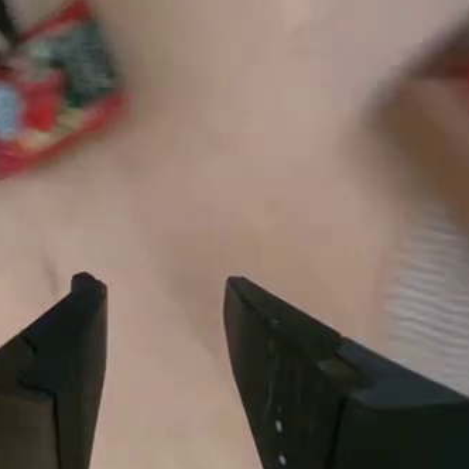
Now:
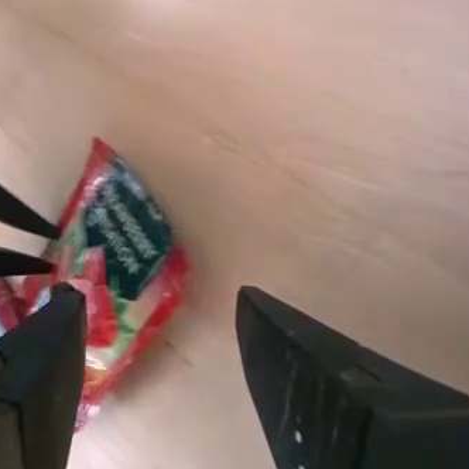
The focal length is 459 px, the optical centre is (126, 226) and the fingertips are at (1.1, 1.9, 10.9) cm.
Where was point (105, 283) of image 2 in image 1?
[60, 93]
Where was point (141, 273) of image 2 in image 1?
[92, 96]
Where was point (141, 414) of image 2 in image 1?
[47, 187]
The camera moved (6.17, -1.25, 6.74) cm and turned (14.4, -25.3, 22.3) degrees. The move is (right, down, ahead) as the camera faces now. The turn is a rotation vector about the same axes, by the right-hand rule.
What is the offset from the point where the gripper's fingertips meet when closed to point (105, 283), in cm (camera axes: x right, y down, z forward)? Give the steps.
Same point in image 1: (60, 93)
Lens distortion: small
Corrected for the turn = (60, 93) rotated by (-14.4, 25.3, -22.3) degrees = (238, 204)
Shift in x = 238 - 105 = 133 px
Pixels from centre = 238 - 126 = 112 px
Depth = (focal length * move right - pixels from centre * move ahead) / shift = (459 * 6.17 - 112 * 6.74) / 133 = (2832.03 - 754.88) / 133 = 2077.15 / 133 = 15.6 cm
Right of the camera = (x - centre x) * depth / focal length = (105 - 126) * 15.6 / 459 = -0.7 cm
Down from the camera = (y - centre y) * depth / focal length = (283 - 226) * 15.6 / 459 = 1.9 cm
From the fingertips = (right, down, depth) - fingertips = (-0.7, 1.9, 15.6) - (1.1, 1.9, 10.9) = (-1.8, 0.0, 4.7) cm
Between the fingers? no
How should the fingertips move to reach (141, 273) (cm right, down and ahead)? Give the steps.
Same point in image 1: (92, 96)
Lens distortion: small
Corrected for the turn = (92, 96) rotated by (-14.4, 25.3, -22.3) degrees = (269, 193)
Shift in x = 269 - 141 = 128 px
Pixels from centre = 269 - 126 = 143 px
Depth = (focal length * move right - pixels from centre * move ahead) / shift = (459 * 6.17 - 143 * 6.74) / 128 = (2832.03 - 963.82) / 128 = 1868.21 / 128 = 14.6 cm
Right of the camera = (x - centre x) * depth / focal length = (141 - 126) * 14.6 / 459 = 0.5 cm
Down from the camera = (y - centre y) * depth / focal length = (273 - 226) * 14.6 / 459 = 1.5 cm
From the fingertips = (right, down, depth) - fingertips = (0.5, 1.5, 14.6) - (1.1, 1.9, 10.9) = (-0.6, -0.4, 3.7) cm
Between the fingers? no
